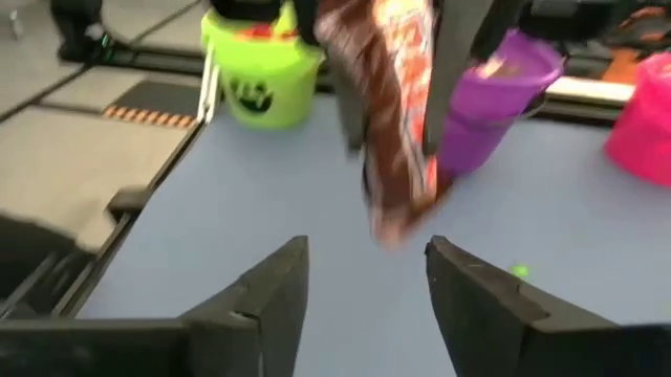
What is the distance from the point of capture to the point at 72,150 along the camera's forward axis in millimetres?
1620

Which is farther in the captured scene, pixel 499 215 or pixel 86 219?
pixel 86 219

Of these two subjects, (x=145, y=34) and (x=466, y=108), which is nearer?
(x=466, y=108)

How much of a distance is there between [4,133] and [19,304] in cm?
209.2

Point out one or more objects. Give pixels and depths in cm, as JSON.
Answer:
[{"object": "candy", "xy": [399, 125], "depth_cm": 11.0}]

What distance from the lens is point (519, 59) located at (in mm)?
367

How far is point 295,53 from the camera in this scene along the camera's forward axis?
0.369 meters

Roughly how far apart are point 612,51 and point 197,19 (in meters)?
3.267

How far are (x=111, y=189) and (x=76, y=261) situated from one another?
141.9 cm

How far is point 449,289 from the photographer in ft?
0.288

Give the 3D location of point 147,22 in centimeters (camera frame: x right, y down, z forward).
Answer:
(-160.7, -141.8, 284.8)

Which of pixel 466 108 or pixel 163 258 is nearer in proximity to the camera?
pixel 163 258

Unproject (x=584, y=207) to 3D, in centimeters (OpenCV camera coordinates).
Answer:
(27.6, 2.0, 37.6)

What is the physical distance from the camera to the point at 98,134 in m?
1.726

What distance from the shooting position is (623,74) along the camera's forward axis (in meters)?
2.368

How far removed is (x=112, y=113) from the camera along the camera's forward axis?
186.8 centimetres

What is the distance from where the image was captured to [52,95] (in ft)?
6.408

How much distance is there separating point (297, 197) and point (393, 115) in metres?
0.249
